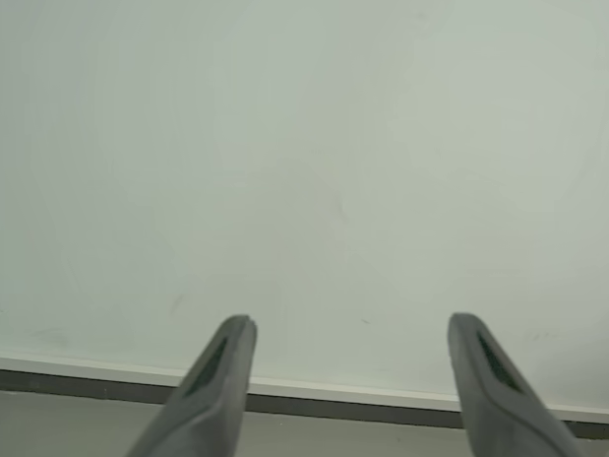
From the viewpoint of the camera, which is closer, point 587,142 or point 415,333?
point 587,142

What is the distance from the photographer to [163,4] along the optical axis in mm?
569

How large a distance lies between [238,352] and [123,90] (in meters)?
0.575

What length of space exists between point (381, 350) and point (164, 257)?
357mm

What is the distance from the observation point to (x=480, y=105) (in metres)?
0.610

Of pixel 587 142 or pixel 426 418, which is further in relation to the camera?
pixel 426 418

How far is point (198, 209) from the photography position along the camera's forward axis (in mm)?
654

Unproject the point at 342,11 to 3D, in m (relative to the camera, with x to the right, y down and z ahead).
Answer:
(0.045, -0.244, 0.571)

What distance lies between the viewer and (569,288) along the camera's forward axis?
2.319ft

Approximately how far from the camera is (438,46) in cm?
58.5

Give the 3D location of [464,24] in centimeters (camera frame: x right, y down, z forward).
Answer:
(18.8, -23.8, 57.6)

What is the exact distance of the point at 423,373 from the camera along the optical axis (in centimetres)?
76.4

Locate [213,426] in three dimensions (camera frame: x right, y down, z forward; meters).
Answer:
(-0.015, 0.034, 0.079)

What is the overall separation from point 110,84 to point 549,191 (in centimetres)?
57.9

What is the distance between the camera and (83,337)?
0.724 metres

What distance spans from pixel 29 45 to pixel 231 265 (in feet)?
1.134

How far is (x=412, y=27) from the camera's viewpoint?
577 millimetres

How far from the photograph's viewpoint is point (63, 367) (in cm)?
73.0

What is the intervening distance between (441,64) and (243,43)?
23.4 cm

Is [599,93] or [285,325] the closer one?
[599,93]

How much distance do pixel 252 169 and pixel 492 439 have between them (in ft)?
1.893
